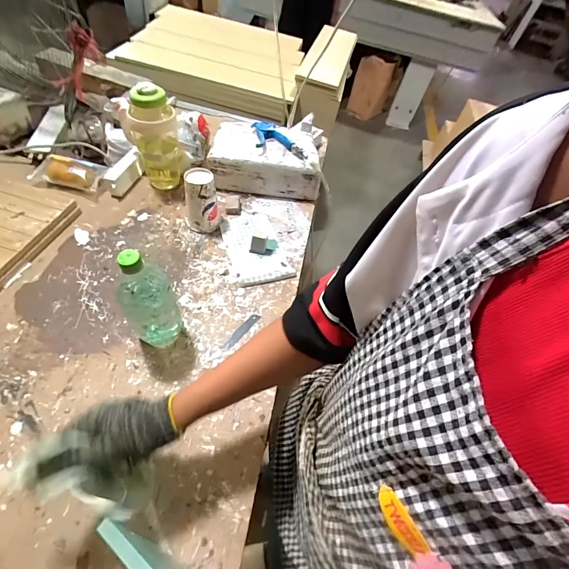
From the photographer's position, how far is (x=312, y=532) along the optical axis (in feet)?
1.26

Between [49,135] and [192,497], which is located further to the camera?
[49,135]

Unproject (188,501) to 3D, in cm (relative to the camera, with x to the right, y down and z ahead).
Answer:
(-13.4, 30.2, 45.7)

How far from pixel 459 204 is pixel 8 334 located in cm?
72.9

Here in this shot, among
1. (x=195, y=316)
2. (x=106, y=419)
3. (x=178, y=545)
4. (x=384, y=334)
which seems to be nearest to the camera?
(x=384, y=334)

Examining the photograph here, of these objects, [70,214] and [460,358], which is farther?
[70,214]

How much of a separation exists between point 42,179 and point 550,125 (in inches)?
40.84

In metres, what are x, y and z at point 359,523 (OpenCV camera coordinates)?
(0.058, 0.185, 0.254)

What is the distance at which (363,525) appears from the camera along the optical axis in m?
0.25

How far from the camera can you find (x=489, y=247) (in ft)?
0.64

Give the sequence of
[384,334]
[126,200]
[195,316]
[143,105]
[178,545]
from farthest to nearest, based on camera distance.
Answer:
[126,200]
[143,105]
[195,316]
[178,545]
[384,334]

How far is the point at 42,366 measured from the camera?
559mm

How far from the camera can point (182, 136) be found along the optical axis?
2.945ft

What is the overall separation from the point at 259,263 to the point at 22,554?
1.854 ft

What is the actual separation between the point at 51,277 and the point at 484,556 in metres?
0.79

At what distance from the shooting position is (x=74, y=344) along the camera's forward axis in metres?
0.59

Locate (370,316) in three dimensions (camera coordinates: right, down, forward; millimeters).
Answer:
(79, 30, 302)

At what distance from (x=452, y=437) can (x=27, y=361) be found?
65.7 centimetres

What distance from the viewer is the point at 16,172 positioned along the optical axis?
0.87 metres

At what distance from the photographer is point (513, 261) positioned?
181mm

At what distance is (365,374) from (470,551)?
0.12 metres

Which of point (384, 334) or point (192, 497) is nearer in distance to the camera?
point (384, 334)

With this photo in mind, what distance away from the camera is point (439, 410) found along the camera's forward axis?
0.19 meters
